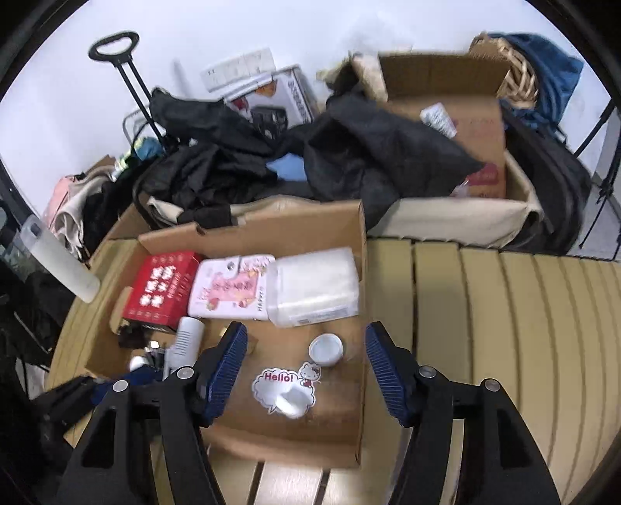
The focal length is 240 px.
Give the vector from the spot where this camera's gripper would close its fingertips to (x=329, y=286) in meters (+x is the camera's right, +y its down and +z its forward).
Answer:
(0.018, -0.017, 0.071)

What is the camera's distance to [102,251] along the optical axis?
44.2 cm

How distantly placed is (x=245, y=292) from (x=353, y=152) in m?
0.192

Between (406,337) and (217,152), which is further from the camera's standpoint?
(217,152)

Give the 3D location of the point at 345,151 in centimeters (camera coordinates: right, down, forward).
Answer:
(4.4, -12.6, 24.8)

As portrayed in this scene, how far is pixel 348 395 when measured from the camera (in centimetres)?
17.4

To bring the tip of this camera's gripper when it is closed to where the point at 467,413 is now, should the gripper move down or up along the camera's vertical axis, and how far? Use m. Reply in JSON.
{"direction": "down", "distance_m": 0.017}

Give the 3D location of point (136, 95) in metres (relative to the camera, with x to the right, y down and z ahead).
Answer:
(-0.445, -0.437, 0.383)

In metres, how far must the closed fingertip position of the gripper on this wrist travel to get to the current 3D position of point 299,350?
0.091

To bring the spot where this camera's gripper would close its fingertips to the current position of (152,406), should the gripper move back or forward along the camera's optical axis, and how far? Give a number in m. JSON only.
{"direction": "back", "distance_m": 0.071}

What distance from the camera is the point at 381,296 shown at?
22.5 cm

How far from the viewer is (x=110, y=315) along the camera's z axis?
0.744 ft

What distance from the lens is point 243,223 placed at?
0.249 meters

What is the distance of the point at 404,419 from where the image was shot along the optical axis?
0.062 m

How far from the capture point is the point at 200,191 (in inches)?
14.52

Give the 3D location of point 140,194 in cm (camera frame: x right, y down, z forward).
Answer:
(-38.5, -16.0, 44.0)

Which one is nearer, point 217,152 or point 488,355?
point 488,355

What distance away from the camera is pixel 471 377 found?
15.5 cm

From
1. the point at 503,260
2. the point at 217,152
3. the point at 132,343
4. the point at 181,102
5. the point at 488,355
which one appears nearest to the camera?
the point at 488,355

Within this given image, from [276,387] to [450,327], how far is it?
16.9 centimetres

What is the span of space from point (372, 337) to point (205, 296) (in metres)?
0.206

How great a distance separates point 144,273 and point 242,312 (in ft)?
0.563

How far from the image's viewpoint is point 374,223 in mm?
265

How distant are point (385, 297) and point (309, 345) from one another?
0.087m

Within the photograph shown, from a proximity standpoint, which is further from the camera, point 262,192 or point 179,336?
point 262,192

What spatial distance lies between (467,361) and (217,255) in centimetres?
29.4

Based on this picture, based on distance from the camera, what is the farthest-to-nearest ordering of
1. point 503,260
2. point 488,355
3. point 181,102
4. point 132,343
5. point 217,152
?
point 181,102
point 217,152
point 132,343
point 503,260
point 488,355
